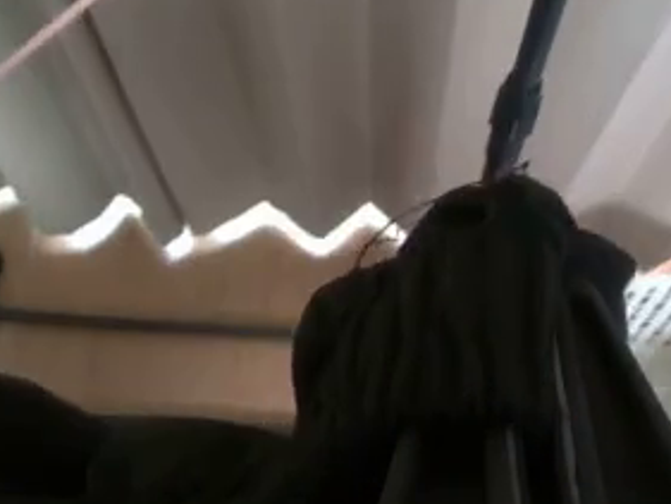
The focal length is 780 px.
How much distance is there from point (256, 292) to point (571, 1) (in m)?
0.76

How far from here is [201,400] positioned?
1.30 m

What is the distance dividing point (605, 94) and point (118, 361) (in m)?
0.88

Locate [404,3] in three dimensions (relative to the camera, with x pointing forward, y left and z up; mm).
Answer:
(875, -79, 271)

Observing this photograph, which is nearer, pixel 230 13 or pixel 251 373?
pixel 230 13

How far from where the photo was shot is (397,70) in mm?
985

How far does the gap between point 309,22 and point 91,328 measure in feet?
2.29

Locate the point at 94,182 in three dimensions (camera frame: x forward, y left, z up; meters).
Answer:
(1.334, 0.378, 0.107)

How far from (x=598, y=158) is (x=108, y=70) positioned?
643 mm

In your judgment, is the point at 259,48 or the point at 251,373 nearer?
the point at 259,48

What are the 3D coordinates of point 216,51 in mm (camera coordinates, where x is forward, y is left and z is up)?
(1000, 139, 241)

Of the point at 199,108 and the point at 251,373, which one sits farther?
the point at 251,373

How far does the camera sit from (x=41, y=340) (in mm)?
1354

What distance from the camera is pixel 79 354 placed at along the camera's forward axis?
1.34m

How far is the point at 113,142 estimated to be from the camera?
110.6cm

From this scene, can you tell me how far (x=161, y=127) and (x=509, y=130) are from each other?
65.0 centimetres

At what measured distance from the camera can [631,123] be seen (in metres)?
0.98

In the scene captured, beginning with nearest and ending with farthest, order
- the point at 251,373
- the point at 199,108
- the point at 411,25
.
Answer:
the point at 411,25 → the point at 199,108 → the point at 251,373

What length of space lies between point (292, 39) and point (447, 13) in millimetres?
186

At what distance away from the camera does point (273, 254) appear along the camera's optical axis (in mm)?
1417

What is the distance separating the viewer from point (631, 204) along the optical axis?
1.19 metres

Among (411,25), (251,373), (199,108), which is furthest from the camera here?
(251,373)

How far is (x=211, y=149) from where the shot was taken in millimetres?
1178
